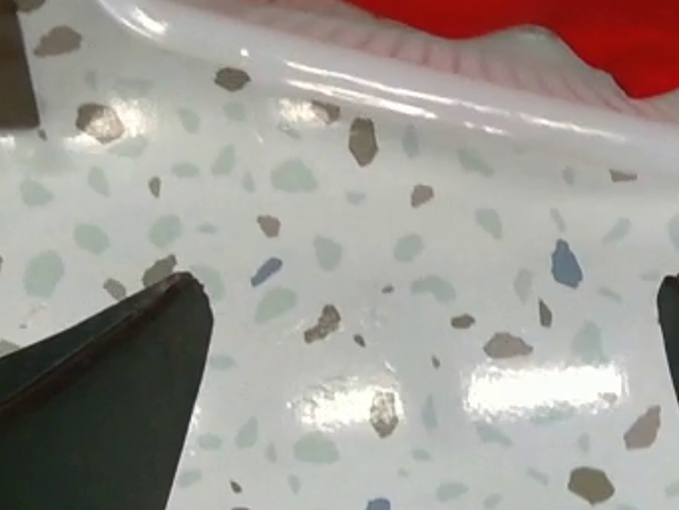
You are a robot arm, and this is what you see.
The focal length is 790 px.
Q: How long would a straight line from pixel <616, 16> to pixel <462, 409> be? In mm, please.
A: about 179 mm
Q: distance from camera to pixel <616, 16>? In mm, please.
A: about 271 mm
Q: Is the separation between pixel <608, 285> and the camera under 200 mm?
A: no
